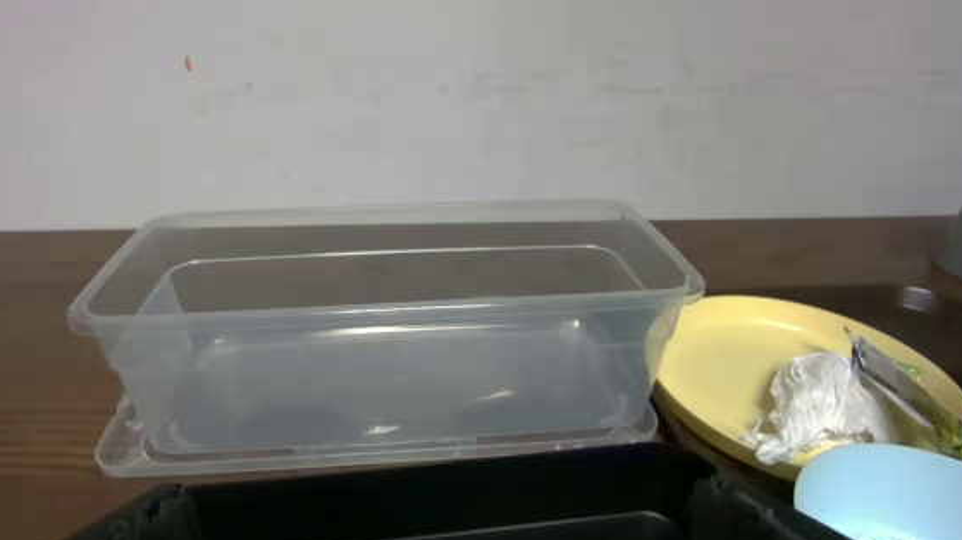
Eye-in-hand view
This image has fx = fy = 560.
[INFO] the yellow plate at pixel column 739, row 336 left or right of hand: right
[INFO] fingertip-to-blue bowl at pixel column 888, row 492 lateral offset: right 21.1 cm
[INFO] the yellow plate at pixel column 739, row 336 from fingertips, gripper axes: right 22.5 cm, down 12.9 cm, forward 29.6 cm
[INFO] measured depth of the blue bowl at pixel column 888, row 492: 25.9 cm
